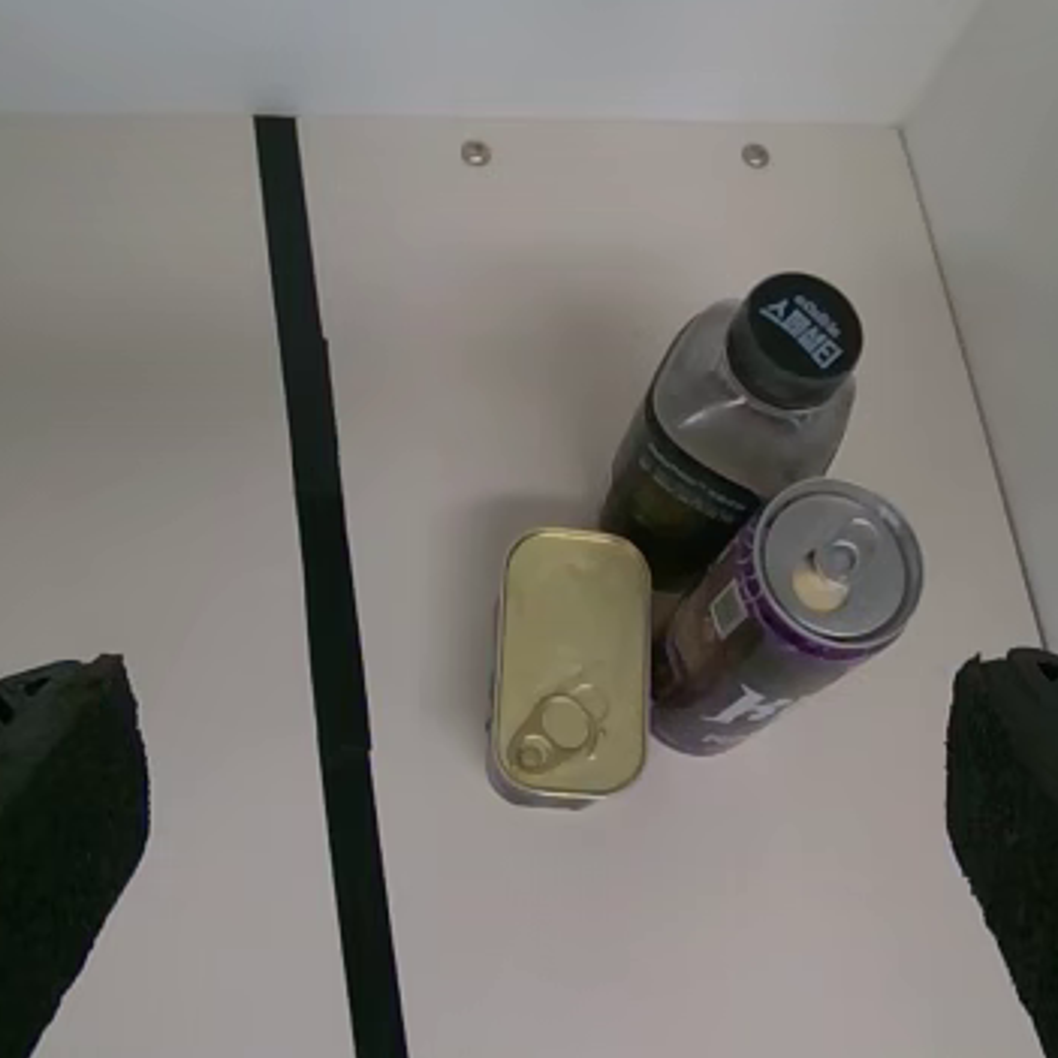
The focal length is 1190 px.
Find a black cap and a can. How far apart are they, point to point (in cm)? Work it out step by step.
Black cap: pixel (794, 342), depth ≈ 35.9 cm
Can: pixel (815, 589), depth ≈ 35.2 cm
Offset in the image plane ≈ 7.5 cm
Depth offset = 35.9 − 35.2 = 0.7 cm
Total distance = √(offset in the image plane² + depth offset²) = √(7.5² + 0.7²) = 7.5 cm
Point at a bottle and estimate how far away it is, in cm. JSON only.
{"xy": [746, 408], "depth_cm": 37.9}
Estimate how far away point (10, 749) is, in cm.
9.1
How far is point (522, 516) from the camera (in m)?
0.499
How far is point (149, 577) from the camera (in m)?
0.455
